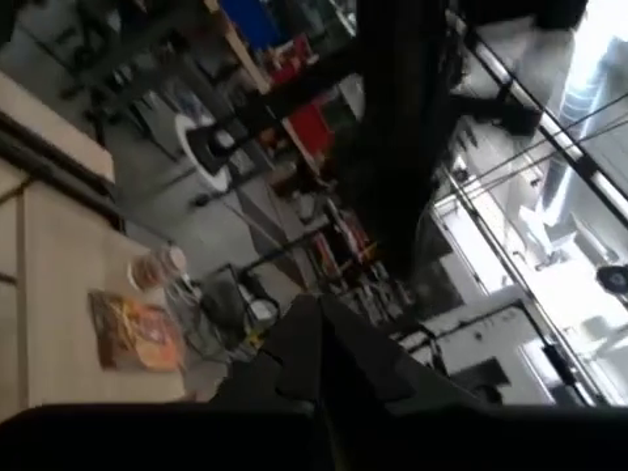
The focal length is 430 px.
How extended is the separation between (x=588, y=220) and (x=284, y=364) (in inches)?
182.99

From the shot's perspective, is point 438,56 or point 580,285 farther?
point 580,285

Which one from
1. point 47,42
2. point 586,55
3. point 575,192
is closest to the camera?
point 47,42

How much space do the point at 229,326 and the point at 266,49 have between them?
73.75 inches

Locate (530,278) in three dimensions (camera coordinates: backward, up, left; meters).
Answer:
(-4.406, -0.421, -2.126)

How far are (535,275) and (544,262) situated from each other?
6.26 inches

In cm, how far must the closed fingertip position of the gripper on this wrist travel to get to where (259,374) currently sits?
4.7

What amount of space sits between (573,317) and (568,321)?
5.8 centimetres

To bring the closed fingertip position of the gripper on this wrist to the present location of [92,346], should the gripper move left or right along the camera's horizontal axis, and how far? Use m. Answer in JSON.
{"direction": "left", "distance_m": 0.200}

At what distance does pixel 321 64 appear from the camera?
1.766m

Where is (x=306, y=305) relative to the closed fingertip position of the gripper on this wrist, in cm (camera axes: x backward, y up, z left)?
(1.4, 0.3, 0.2)

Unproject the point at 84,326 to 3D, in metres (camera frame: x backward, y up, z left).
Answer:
(-0.367, -0.082, 0.208)

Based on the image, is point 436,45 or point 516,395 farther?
point 516,395

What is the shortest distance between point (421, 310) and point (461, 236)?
904 millimetres

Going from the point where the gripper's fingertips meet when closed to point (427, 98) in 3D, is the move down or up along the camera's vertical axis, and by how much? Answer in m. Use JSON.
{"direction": "up", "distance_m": 0.108}

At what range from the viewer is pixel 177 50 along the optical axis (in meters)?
2.451

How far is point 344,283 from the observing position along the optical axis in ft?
9.633

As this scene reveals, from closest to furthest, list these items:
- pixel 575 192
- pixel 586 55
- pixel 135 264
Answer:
pixel 135 264 < pixel 586 55 < pixel 575 192

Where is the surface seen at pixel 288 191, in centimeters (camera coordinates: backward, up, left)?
(-572.1, 58.6, 35.5)

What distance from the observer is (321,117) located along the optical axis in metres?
2.990

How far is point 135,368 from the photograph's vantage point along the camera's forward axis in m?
0.399

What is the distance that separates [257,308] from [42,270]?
254.4cm

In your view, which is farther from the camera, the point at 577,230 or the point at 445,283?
the point at 445,283

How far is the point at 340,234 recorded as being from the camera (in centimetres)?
298.2

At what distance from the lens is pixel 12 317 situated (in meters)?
0.465

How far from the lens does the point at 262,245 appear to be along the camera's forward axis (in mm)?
4311

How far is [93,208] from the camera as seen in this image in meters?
0.697
